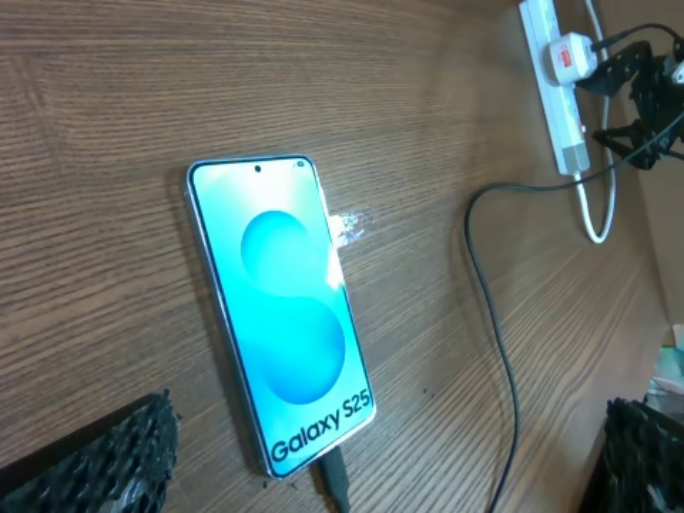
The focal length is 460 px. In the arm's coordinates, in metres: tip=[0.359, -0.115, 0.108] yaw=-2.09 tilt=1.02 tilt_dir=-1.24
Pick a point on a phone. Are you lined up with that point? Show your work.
Phone: at (258, 204)
Spot straight below the gripper: (157, 393)
Offset right in the image ≈ 0.032 m
Offset up in the image ≈ 0.085 m
Image right, in the arm's axes = (cos(yaw), sin(yaw)) = (cos(-2.09), sin(-2.09)) = (-0.496, -0.868)
Image up, in the arm's axes = (-sin(yaw), cos(yaw)) = (0.868, -0.496)
Move = offset right × image right + offset up × image up = 0.032 × (-0.496, -0.868) + 0.085 × (0.868, -0.496) = (0.058, -0.070) m
Target = tip + move = (0.359, -0.115) + (0.058, -0.070) = (0.417, -0.185) m
Length of the move = √(0.058² + (-0.070)²) = 0.091 m
Lined up (within 0.02 m)? 0.091 ≥ 0.02, so no
